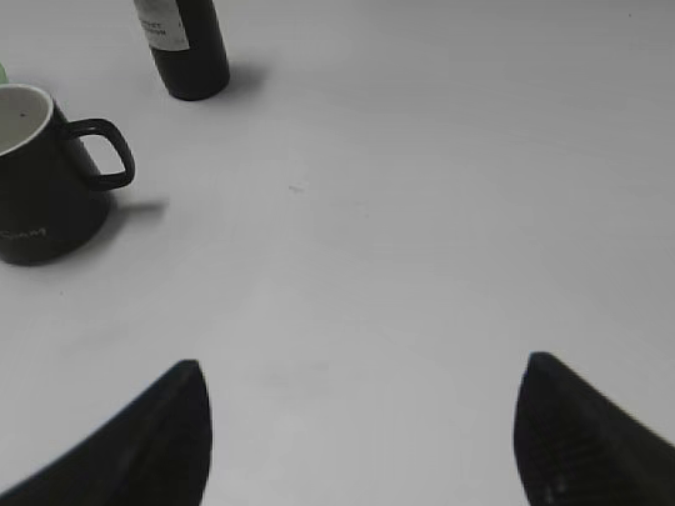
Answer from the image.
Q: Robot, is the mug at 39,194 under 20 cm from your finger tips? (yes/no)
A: No.
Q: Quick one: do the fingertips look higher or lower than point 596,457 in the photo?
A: Higher.
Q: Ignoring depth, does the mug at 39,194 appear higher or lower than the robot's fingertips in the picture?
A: Higher.
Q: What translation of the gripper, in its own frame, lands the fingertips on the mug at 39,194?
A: 19.8 cm left / 3.9 cm down / 27.8 cm forward.
